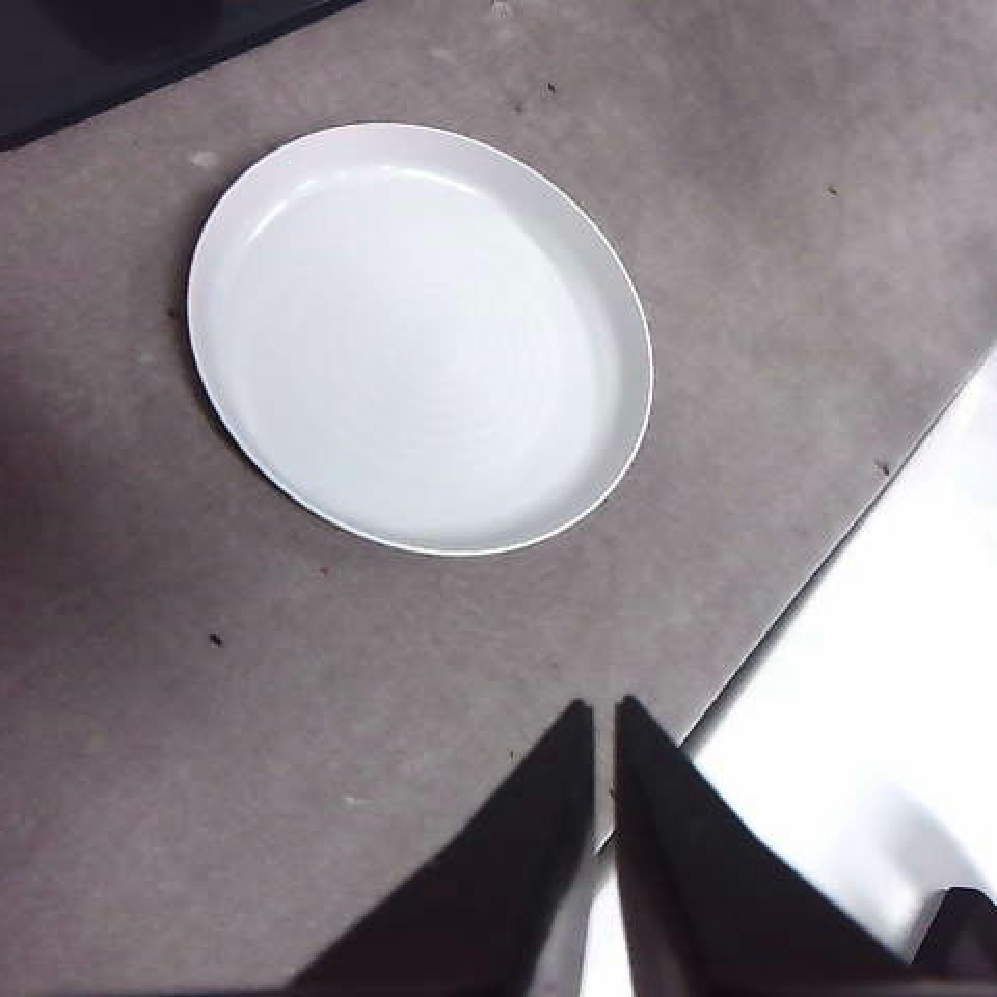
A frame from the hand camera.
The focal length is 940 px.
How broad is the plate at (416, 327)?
0.19 metres
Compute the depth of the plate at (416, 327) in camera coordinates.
0.39 metres
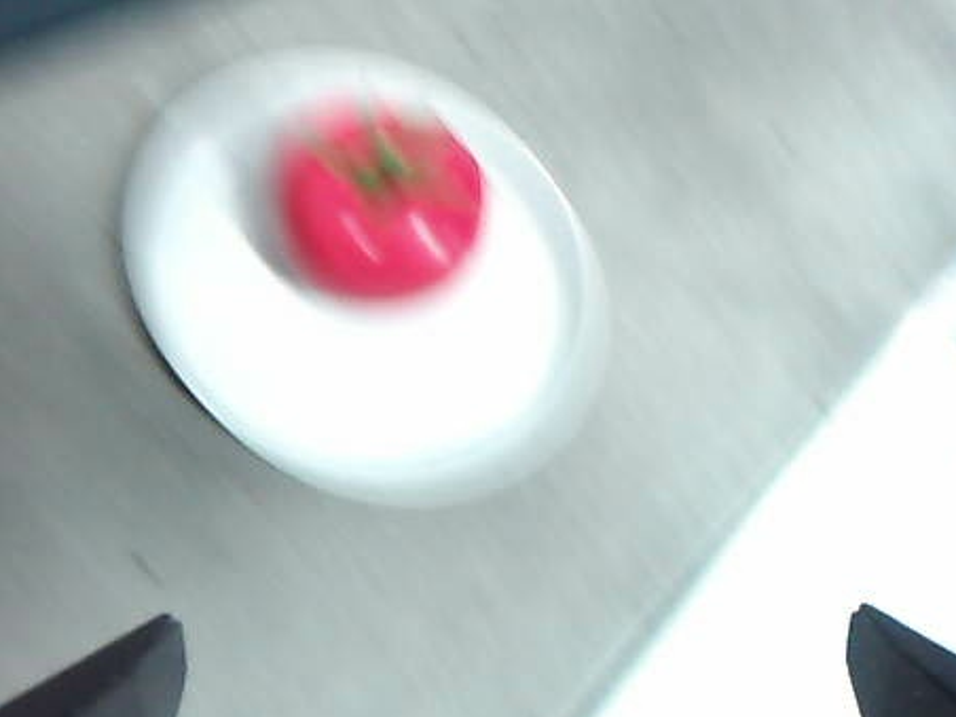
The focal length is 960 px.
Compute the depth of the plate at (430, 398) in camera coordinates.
0.39 metres
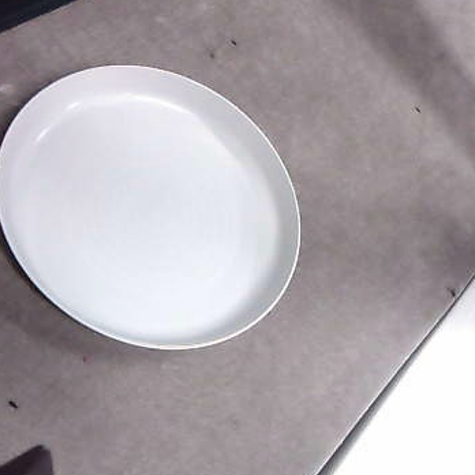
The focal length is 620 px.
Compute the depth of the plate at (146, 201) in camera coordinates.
0.39 metres
